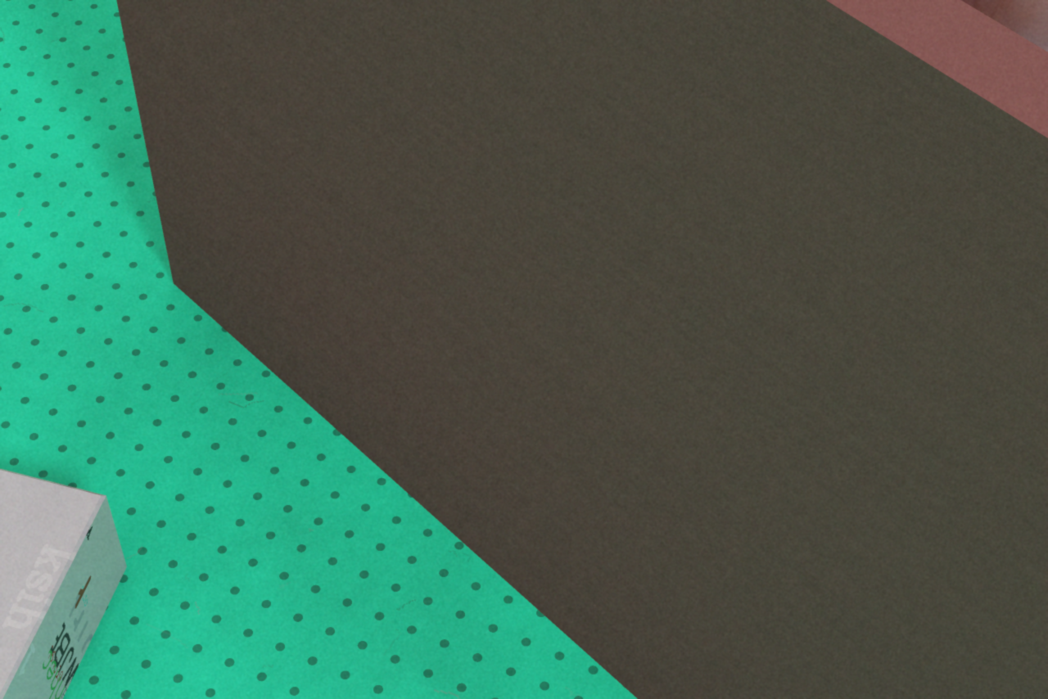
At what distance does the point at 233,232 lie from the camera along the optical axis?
435 millimetres

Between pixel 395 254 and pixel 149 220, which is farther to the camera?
pixel 149 220

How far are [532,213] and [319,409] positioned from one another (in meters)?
0.153

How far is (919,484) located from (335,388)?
0.646 ft

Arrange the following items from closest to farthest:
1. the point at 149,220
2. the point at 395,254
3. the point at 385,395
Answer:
1. the point at 395,254
2. the point at 385,395
3. the point at 149,220

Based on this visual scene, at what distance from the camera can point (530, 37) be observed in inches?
11.47

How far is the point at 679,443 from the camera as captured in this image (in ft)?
1.083

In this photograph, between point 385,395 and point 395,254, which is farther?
point 385,395

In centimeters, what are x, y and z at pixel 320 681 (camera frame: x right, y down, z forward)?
(-4.8, 7.9, 41.3)

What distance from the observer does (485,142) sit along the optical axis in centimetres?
32.1

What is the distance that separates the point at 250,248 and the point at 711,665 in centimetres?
15.4

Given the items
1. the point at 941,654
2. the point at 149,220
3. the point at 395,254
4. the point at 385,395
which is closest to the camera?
the point at 941,654

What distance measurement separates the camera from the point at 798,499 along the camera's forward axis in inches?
12.22

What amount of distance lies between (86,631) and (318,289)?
0.098 metres

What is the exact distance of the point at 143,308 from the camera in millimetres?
482

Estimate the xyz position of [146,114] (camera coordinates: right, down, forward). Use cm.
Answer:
(-9.4, -5.9, 43.3)

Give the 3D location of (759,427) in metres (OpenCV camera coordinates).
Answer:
(0.042, 0.014, 0.307)

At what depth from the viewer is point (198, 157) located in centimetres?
42.4

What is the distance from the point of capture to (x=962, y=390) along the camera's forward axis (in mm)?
260

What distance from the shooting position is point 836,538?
0.308 metres

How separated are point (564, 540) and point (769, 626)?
6.3cm

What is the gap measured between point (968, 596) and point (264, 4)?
0.594 feet
